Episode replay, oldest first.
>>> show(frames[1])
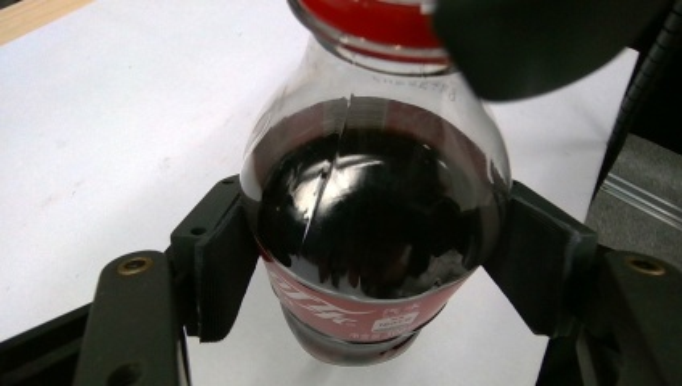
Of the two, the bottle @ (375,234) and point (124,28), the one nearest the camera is the bottle @ (375,234).
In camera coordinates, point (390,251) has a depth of 7.2 centimeters.
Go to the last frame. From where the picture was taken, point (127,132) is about 26.8 centimeters away.
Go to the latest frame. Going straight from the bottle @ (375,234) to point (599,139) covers 31.1 centimeters.
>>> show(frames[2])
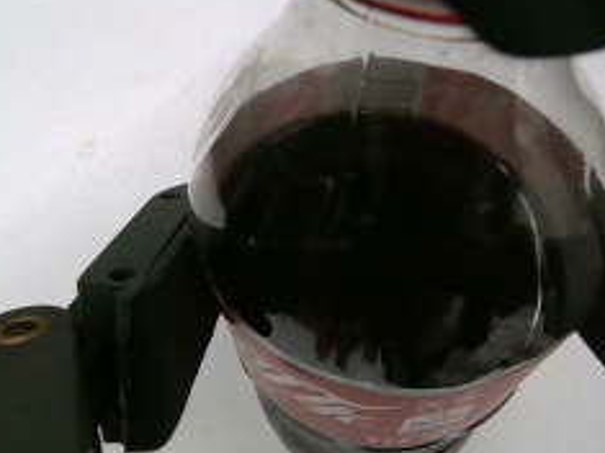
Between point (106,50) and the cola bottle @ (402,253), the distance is 27.1 centimeters.
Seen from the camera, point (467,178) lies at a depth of 6.8 centimeters.
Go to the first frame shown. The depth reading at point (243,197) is 8.8 centimeters.
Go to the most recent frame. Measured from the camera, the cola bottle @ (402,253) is 7.0 centimeters away.
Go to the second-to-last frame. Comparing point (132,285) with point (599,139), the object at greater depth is point (599,139).
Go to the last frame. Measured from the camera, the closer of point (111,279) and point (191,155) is point (111,279).
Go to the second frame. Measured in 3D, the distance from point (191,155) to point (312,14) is 20.1 centimeters.
